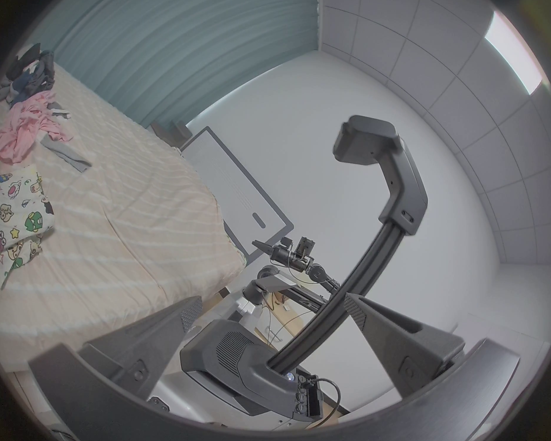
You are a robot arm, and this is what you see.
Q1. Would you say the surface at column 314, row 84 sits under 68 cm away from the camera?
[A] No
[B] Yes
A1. [A]

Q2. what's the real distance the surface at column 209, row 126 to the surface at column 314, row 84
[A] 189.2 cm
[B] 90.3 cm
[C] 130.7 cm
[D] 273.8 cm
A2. [C]

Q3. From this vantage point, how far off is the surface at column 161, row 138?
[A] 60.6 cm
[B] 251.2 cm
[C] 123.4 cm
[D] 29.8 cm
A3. [C]

